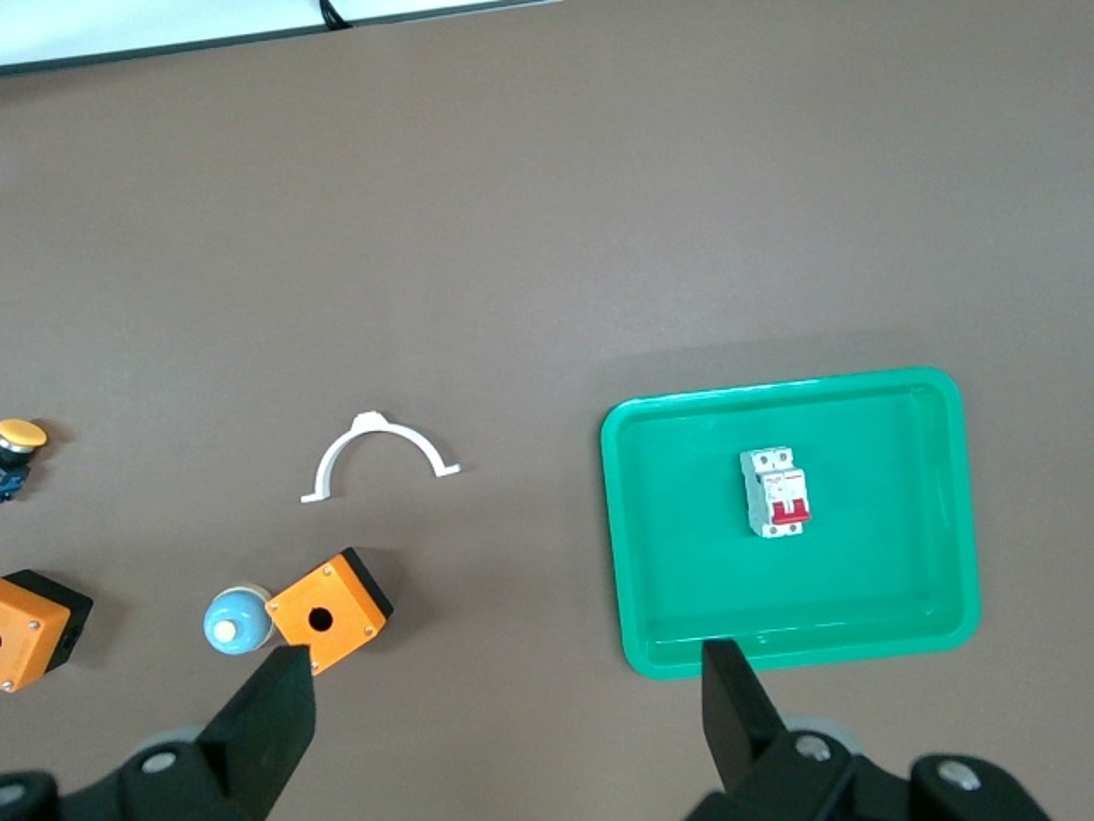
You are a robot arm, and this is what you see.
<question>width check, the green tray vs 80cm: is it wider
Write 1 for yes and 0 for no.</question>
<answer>0</answer>
